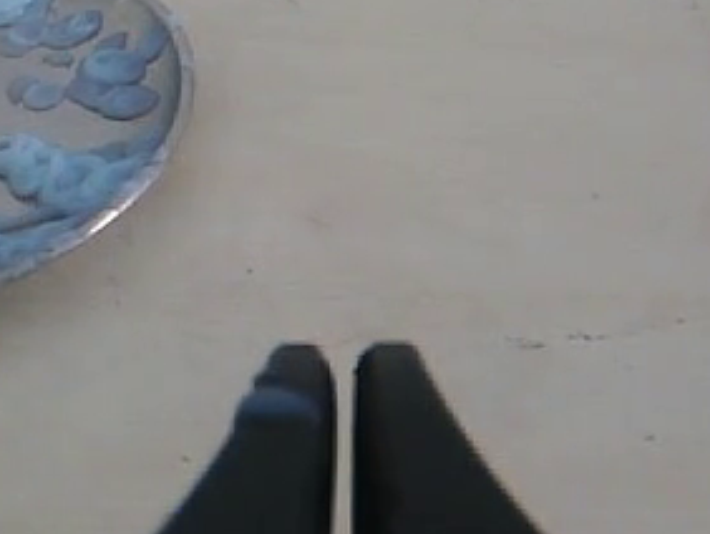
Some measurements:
Check whether pixel (638, 16) lies at a greater depth than pixel (547, 230). Write 1 for yes and 0 for no.
1
If I'm looking through this camera, how far away is pixel (371, 245)?
Close to 0.374 m.
How much distance separates the camera from pixel (235, 172)?
0.400 m, roughly.
